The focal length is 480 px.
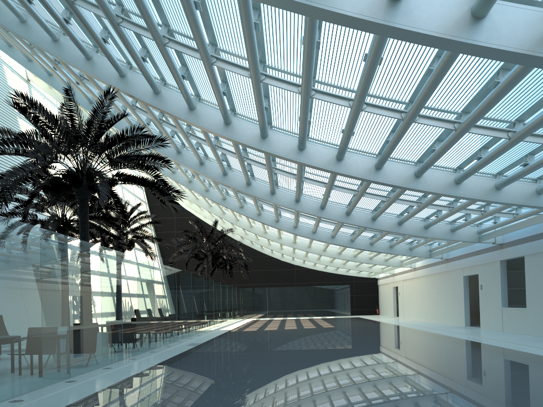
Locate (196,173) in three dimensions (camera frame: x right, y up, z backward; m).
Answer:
(-3.25, 1.26, -21.42)

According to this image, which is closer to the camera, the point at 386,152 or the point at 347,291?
the point at 386,152

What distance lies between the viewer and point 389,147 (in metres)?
10.4

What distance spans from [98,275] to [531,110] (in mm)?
8818

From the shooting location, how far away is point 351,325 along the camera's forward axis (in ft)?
83.9

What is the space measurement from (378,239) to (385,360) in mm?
11843

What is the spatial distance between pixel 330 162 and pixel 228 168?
7131 mm

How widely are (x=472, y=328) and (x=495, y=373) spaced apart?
1240 cm

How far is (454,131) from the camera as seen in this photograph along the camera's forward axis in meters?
9.18

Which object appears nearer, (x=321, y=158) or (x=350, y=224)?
(x=321, y=158)

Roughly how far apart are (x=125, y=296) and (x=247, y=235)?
80.6 ft

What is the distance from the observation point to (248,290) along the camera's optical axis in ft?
134

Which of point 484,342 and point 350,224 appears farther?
point 350,224

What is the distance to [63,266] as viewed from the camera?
28.6 ft

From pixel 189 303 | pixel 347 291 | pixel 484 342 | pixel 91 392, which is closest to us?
pixel 91 392

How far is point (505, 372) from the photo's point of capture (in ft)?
26.5

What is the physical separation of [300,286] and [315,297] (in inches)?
82.2

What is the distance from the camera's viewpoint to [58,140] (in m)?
11.9

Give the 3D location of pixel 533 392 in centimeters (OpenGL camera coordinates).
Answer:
(362, -257, -629)

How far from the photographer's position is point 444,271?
936 inches

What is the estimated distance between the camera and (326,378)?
7.94 m

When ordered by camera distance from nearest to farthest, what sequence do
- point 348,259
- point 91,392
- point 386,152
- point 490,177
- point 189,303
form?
point 91,392, point 386,152, point 490,177, point 189,303, point 348,259

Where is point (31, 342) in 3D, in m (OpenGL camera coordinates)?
(-3.79, -2.17, -7.36)
